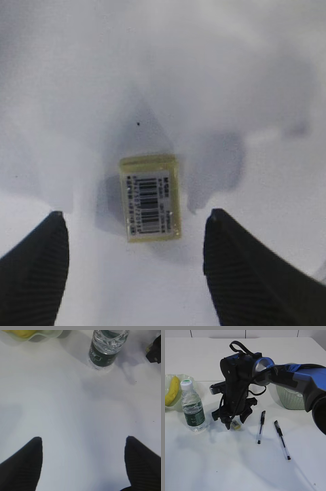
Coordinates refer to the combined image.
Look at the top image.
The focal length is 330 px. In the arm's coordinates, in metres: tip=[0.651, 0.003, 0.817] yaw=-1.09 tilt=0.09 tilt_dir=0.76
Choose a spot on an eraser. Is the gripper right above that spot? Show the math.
Eraser: pixel (149, 196)
Spot straight below the gripper: (133, 210)
Gap right in the picture ≈ 0.006 m
Gap up in the picture ≈ 0.006 m
Picture right, in the arm's axes = (cos(yaw), sin(yaw)) = (cos(-1.09), sin(-1.09)) = (0.462, -0.887)
Picture up, in the arm's axes = (-sin(yaw), cos(yaw)) = (0.887, 0.462)
Move = gap right × picture right + gap up × picture up = 0.006 × (0.462, -0.887) + 0.006 × (0.887, 0.462) = (0.008, -0.003) m
Goal = tip + move = (0.651, 0.003) + (0.008, -0.003) = (0.659, 0.000) m
Length of the move = √(0.008² + (-0.003)²) = 0.009 m
Lined up (within 0.02 m)? 0.009 < 0.02, so yes
